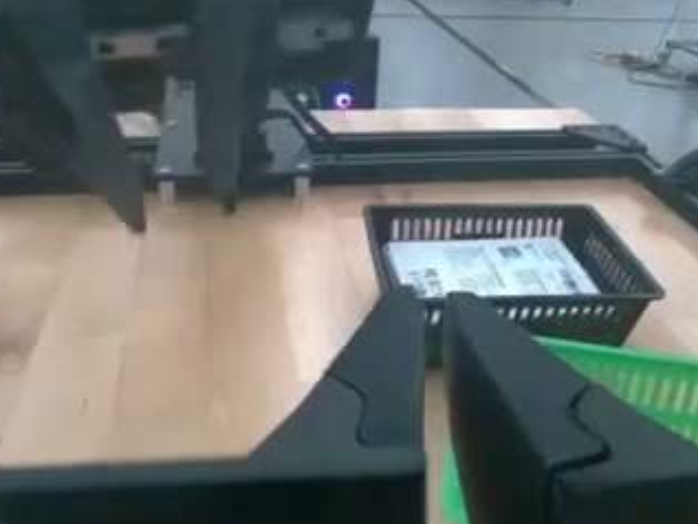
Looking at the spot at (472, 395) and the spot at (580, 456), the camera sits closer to the spot at (580, 456).
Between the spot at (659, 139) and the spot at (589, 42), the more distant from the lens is the spot at (589, 42).
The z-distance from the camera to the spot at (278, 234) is 532mm.
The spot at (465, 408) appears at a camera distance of 90mm.
